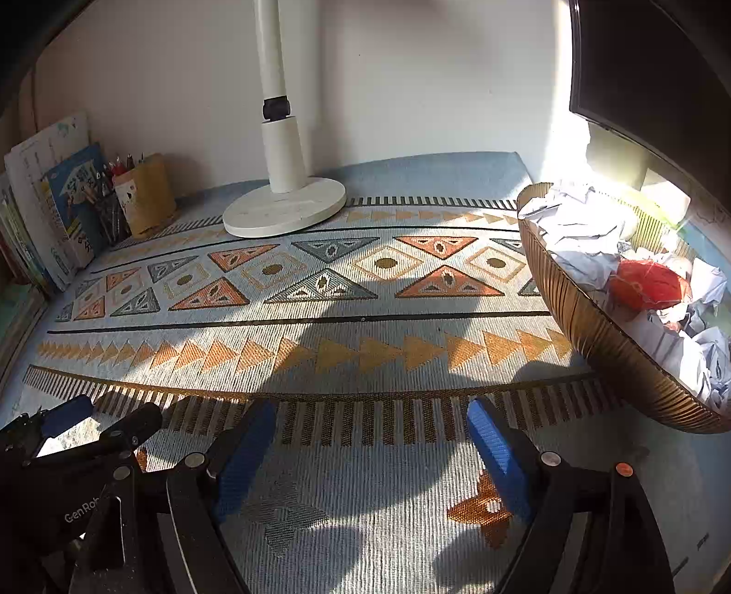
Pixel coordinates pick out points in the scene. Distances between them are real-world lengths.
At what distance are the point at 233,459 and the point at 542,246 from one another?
0.161 meters

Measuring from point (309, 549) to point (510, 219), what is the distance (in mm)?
361

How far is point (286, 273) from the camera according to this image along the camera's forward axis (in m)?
0.236

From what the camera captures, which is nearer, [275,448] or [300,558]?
[300,558]

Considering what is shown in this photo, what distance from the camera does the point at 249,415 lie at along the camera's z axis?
0.090 m

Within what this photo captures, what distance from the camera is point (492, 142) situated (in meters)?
0.358

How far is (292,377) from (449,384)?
9.1 cm

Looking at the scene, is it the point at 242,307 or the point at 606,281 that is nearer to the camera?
the point at 606,281

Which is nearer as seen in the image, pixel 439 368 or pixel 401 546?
pixel 401 546

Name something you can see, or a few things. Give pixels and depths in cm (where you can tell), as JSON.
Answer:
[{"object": "ribbed brown bowl", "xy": [611, 347], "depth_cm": 8.8}, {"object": "dark monitor", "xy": [652, 66]}, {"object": "red ball", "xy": [648, 284]}]

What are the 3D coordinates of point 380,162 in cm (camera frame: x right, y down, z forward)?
(2.1, -20.1, 39.1)

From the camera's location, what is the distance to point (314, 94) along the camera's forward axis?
32.4 centimetres

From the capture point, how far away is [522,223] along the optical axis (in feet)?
0.493

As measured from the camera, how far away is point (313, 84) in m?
0.313

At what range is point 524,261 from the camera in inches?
9.39

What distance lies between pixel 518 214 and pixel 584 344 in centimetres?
9.6

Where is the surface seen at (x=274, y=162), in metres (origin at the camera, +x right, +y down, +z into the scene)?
(-0.114, -0.172, 0.320)

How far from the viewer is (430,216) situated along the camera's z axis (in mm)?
306
